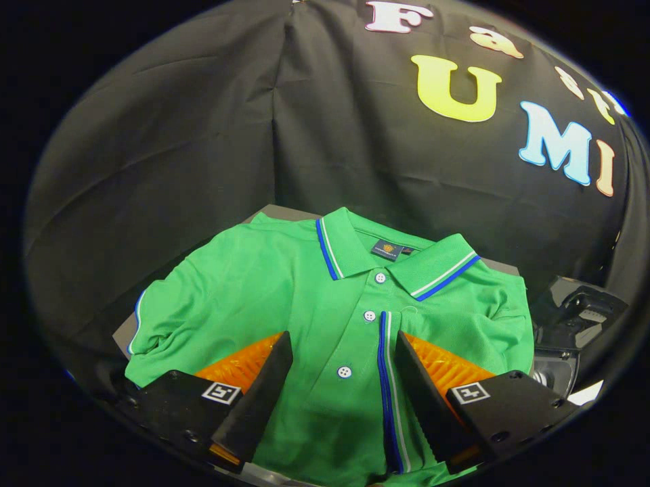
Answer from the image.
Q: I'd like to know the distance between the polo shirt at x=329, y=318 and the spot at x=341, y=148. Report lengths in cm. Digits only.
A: 70.8
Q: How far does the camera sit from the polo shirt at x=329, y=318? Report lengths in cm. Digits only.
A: 17.4
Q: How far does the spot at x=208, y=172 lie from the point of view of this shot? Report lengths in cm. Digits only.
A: 57.5
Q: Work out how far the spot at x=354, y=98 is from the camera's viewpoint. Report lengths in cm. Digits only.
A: 58.9
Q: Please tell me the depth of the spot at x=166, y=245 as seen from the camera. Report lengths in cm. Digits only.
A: 54.9
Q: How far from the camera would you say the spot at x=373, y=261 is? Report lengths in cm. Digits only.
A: 22.3
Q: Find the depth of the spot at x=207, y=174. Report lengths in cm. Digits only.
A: 57.5
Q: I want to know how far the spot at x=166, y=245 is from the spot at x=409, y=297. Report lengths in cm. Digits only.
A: 66.9
